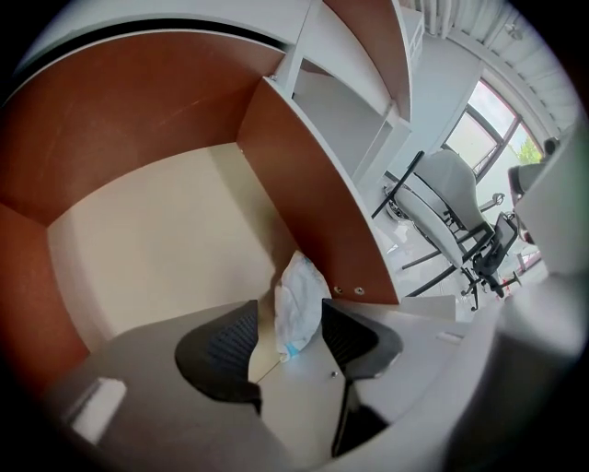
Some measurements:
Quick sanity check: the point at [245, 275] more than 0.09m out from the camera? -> Yes.
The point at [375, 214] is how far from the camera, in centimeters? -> About 56.8cm.
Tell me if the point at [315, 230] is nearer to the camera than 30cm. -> Yes.
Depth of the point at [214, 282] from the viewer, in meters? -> About 0.115m.
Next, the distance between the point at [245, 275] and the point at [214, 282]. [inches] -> About 1.2in.
